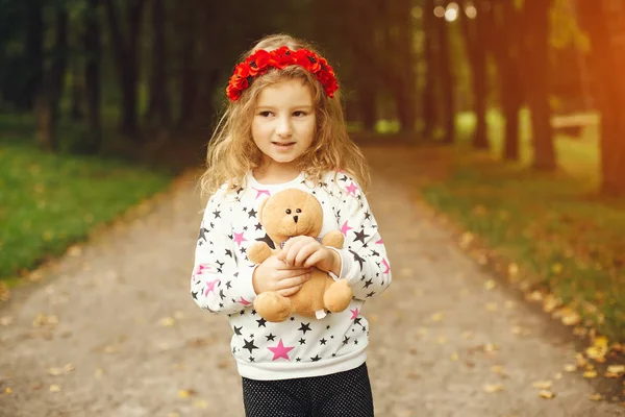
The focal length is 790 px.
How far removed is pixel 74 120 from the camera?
35906 mm

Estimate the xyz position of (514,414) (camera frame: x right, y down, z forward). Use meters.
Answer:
(1.17, 1.19, 4.56)

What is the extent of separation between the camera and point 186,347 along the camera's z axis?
595cm

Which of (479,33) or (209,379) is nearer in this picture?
(209,379)

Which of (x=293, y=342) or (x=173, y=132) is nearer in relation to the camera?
(x=293, y=342)

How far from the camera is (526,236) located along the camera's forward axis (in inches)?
387

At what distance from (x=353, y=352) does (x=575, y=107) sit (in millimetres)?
45770

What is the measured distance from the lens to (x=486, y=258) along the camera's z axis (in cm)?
922

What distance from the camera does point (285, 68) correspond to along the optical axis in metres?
2.63

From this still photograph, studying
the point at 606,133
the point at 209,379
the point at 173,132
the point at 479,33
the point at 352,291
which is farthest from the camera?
the point at 173,132

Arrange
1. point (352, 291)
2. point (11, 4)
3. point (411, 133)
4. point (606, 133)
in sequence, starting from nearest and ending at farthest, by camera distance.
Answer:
1. point (352, 291)
2. point (606, 133)
3. point (11, 4)
4. point (411, 133)

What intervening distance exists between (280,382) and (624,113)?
11.2 metres

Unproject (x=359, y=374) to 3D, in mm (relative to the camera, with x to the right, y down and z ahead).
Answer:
(167, 584, 2766)

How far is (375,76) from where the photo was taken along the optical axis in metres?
40.3

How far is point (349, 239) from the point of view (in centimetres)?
269

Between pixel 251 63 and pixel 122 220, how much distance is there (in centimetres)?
1001

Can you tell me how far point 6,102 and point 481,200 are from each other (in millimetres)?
29911

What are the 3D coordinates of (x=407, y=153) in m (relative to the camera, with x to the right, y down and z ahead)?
(3.21, -1.84, 26.45)

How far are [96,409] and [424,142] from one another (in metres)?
27.8

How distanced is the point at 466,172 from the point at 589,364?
13.4 meters

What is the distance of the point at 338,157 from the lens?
2.78m

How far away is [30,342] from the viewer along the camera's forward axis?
609cm

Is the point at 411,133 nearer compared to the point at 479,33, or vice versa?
the point at 479,33
